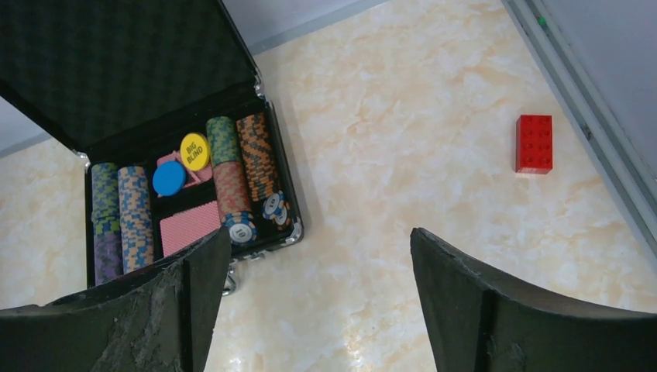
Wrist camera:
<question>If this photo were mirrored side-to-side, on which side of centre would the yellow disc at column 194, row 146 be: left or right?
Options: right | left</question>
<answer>right</answer>
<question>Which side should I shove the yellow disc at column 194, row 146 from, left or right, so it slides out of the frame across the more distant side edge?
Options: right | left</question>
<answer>left</answer>
